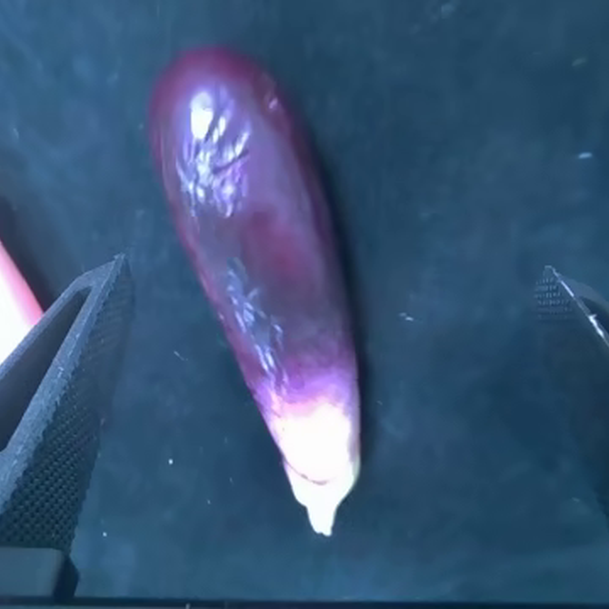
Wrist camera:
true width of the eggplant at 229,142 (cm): 4
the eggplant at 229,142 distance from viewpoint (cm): 14
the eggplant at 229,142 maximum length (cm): 15
